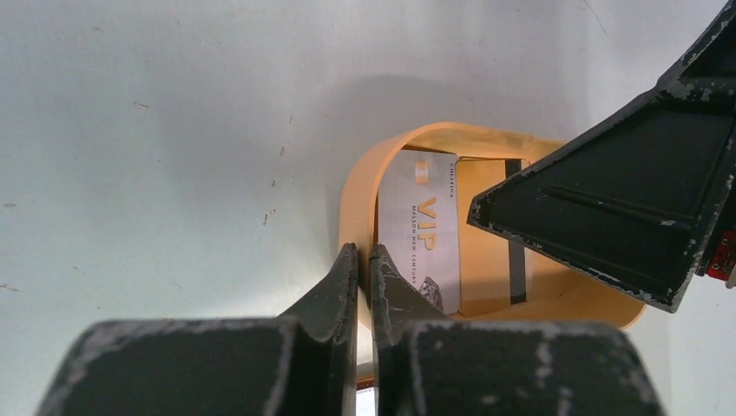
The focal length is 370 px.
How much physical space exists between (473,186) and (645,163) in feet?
0.30

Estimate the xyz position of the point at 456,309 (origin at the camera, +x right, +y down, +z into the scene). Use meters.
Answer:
(0.047, 0.054, 0.200)

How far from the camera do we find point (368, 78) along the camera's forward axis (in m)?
0.18

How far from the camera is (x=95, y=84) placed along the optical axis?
0.453 ft

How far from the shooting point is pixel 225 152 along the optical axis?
0.517 ft

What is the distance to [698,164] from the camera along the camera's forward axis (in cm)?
10.8

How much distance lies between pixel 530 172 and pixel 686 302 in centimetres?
27.8

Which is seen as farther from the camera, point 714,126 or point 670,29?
point 670,29

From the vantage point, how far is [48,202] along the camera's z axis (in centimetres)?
13.3

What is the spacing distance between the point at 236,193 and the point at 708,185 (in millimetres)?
163

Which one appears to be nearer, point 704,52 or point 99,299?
point 704,52

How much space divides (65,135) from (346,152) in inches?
4.33

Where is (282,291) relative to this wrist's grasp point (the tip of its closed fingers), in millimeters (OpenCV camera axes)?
(-38, 20, 20)

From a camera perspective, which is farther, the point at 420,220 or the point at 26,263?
the point at 420,220

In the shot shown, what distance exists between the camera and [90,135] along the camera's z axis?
0.452 feet

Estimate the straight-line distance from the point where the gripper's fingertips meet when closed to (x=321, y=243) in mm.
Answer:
34

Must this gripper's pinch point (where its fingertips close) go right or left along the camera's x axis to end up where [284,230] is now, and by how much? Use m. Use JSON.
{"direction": "left", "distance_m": 0.037}

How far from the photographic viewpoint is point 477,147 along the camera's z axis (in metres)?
0.19

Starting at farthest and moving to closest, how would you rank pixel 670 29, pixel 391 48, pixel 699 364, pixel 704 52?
pixel 699 364
pixel 670 29
pixel 391 48
pixel 704 52

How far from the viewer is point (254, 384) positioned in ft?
0.10

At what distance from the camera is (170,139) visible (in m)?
0.15

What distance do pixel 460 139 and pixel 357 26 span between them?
7.5 centimetres

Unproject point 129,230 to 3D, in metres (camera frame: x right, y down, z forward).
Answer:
(-0.093, 0.008, 0.144)

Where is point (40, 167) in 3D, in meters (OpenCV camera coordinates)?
(-0.118, -0.015, 0.132)

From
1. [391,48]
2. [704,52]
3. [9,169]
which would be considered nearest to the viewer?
[704,52]

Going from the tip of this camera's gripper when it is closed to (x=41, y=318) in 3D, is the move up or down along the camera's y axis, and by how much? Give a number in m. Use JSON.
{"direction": "down", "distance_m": 0.022}

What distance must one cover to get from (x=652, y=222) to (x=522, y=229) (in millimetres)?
42
